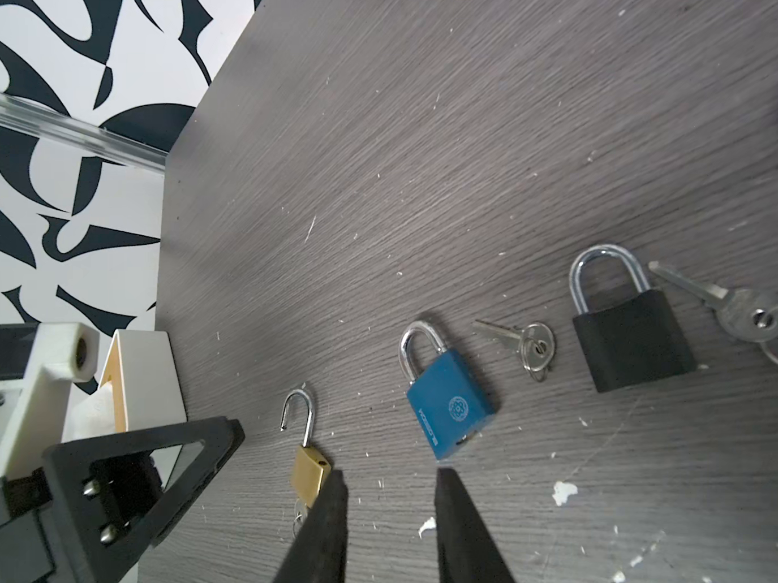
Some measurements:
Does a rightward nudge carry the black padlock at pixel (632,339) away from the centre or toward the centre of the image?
away from the centre
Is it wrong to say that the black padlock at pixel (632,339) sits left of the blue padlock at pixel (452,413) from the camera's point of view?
yes
